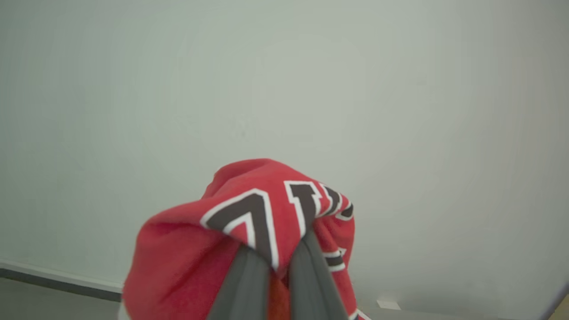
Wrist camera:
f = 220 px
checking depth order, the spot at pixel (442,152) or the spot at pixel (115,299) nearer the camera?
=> spot at pixel (442,152)
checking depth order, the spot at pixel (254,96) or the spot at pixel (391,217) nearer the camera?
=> spot at pixel (254,96)
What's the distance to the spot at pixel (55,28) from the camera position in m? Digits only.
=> 0.450
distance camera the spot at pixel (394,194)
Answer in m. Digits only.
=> 0.574
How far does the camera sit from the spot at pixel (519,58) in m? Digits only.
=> 0.487
